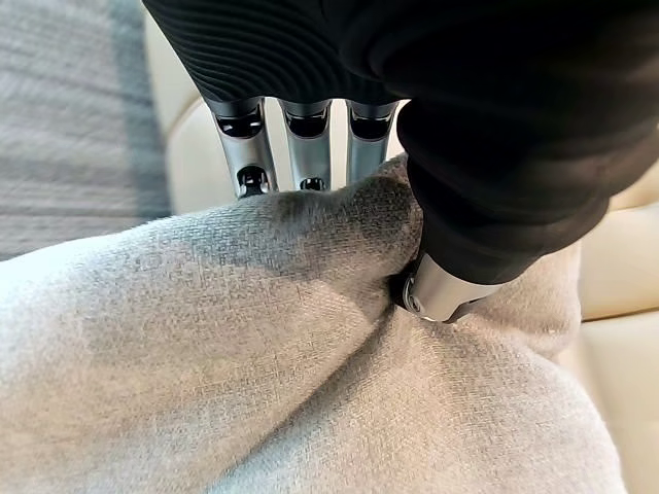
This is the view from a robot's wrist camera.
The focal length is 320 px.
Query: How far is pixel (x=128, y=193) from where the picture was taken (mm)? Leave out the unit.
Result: 450
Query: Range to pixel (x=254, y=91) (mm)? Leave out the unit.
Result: 88
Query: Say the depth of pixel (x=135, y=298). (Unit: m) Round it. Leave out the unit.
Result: 0.08
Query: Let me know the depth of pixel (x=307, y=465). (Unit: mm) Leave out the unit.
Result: 89
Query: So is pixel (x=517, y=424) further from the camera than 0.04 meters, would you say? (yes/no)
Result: yes
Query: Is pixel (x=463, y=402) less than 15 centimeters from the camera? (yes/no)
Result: yes
